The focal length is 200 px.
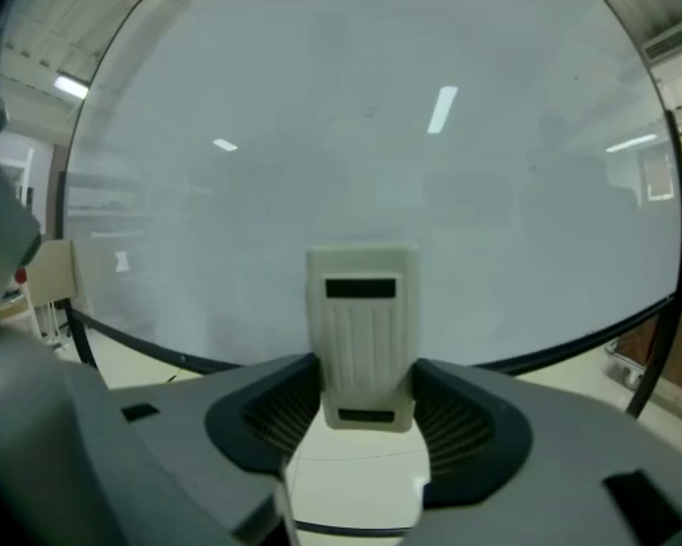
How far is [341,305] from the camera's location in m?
0.089

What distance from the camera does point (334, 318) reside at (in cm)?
9.1

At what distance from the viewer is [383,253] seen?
8.4 centimetres

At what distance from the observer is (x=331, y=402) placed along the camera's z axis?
0.318 feet

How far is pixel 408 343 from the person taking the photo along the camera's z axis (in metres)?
0.086

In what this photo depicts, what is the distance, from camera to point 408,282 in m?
0.083

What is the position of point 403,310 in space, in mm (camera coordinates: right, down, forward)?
(27, 17, 84)

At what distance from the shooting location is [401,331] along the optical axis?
8.5 centimetres

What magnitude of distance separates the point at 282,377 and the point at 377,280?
5.5 centimetres

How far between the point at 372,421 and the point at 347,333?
54 mm

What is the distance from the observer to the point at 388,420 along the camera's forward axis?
92 mm

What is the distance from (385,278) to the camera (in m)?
0.084

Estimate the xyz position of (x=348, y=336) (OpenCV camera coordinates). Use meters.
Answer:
(0.003, 0.029, 0.090)

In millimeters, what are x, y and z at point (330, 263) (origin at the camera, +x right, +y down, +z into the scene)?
(-5, -4, 89)

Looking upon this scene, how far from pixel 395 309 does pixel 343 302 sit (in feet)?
0.075
